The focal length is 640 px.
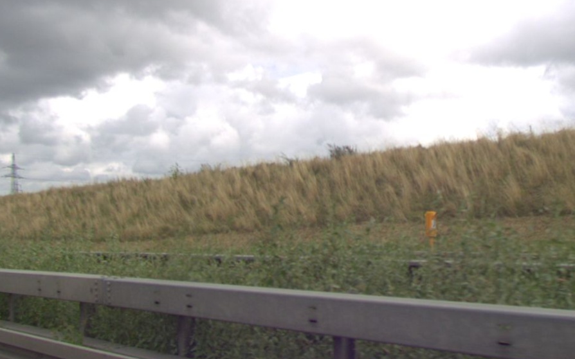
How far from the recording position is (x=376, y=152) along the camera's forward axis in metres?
35.8

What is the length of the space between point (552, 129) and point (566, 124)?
131 cm

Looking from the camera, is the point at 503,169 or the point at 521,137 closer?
the point at 503,169

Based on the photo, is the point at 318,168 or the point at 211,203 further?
the point at 211,203

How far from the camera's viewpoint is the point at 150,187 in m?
51.9

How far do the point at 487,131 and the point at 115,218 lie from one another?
93.1 feet

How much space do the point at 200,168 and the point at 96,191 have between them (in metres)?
13.5

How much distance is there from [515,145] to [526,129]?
153 cm

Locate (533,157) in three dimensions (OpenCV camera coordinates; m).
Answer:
(10.76, -0.99, 27.38)

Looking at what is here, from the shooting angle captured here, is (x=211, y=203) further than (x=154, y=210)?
No

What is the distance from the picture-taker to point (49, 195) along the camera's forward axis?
213 feet

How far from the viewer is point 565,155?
86.4 feet

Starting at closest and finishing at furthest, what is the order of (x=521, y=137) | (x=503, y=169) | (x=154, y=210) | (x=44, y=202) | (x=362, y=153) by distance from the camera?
(x=503, y=169), (x=521, y=137), (x=362, y=153), (x=154, y=210), (x=44, y=202)

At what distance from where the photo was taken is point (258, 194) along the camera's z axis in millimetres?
37677

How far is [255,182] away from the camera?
41.3 meters

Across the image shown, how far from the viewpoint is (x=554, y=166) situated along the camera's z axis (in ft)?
85.6

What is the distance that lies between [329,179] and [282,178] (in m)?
4.28

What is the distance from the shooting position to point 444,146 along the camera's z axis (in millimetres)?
32316

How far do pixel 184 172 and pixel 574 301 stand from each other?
48.8m

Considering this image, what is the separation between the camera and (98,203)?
177ft

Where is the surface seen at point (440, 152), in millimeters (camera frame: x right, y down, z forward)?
(7818, -1328, 32273)

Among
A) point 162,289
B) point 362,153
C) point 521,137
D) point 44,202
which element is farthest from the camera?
point 44,202

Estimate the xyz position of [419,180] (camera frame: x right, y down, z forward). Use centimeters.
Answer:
(632, 2, 3018)
